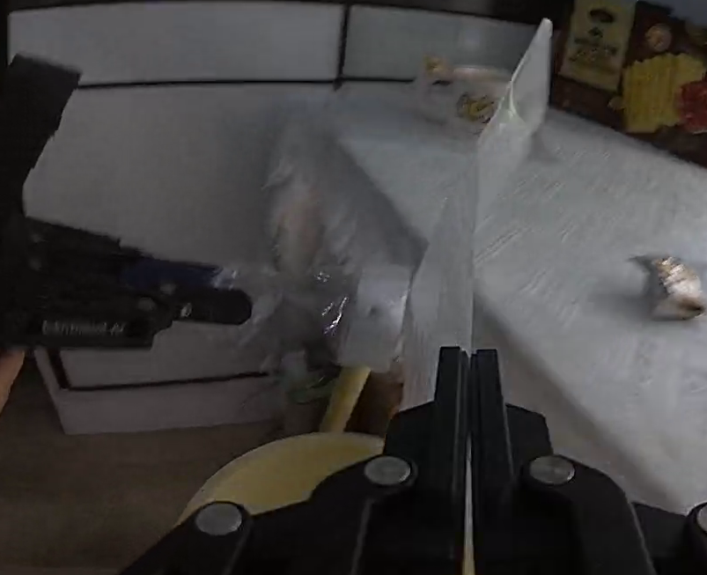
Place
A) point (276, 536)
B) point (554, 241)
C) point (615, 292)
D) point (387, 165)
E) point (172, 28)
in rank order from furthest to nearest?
1. point (172, 28)
2. point (387, 165)
3. point (554, 241)
4. point (615, 292)
5. point (276, 536)

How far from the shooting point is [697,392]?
26.8 cm

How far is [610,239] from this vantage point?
44.0 centimetres

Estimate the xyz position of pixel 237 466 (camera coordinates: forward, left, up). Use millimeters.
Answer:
(381, 90, -132)

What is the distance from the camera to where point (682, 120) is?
667mm

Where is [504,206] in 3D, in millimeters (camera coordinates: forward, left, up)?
(479, -138, 74)

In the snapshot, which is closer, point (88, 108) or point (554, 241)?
point (554, 241)

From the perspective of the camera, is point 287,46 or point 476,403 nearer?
point 476,403

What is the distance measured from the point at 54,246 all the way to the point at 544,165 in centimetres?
52.3

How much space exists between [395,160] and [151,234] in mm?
525

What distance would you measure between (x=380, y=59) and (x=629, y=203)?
0.511 meters

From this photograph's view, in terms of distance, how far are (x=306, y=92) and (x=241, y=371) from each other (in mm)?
581

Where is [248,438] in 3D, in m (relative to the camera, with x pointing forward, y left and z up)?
(1.136, 0.236, -0.328)

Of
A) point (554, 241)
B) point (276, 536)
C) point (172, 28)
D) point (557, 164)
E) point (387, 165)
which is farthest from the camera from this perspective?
point (172, 28)

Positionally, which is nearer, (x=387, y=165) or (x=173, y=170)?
(x=387, y=165)

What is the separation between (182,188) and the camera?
86.3 cm

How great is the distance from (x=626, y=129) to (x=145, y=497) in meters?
1.111

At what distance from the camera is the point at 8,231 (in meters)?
0.171

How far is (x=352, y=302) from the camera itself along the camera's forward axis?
0.254 metres

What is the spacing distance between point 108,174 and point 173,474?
59.7cm

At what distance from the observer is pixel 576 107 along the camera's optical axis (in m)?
0.810

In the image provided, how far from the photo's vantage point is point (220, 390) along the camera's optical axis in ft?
3.653

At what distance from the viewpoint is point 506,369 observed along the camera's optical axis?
318 millimetres
